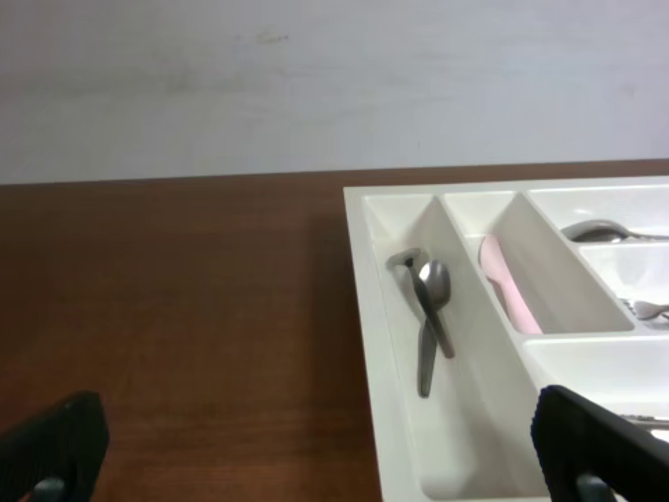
1. How far ahead of the fingertips, along the approach axis, is the tray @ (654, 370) in centimeters? Round it.
Approximately 15 centimeters.
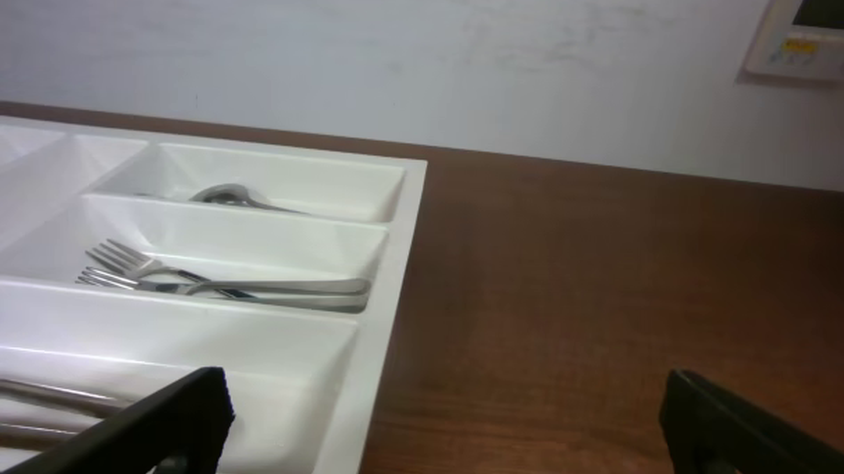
2. How far ahead of the fingertips, along the approach axis, is the tray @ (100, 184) in centimeters? Round it.
Approximately 28 centimeters.
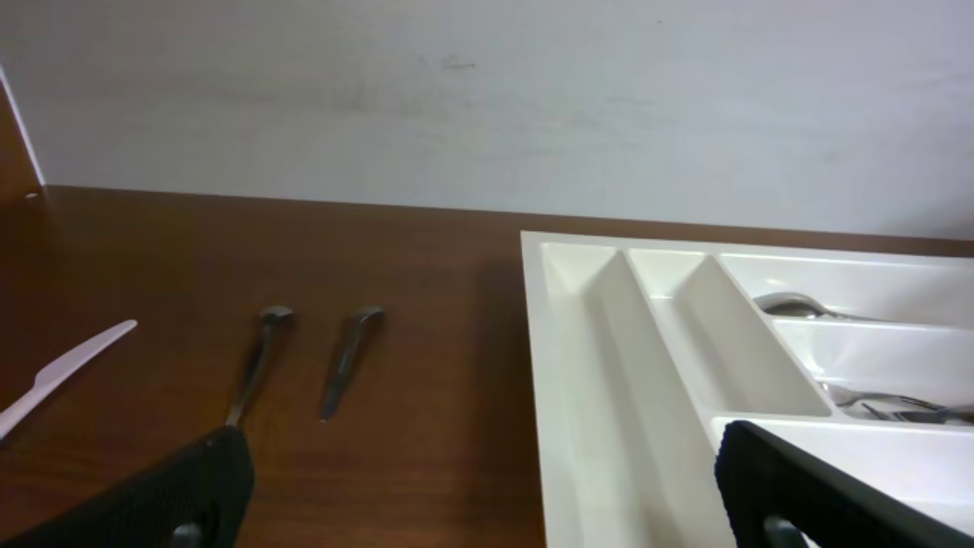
3. How far ahead of the fingertips, along the approach axis, is the thin silver metal utensil @ (276, 314) in centimeters? Round it.
Approximately 28 centimeters.
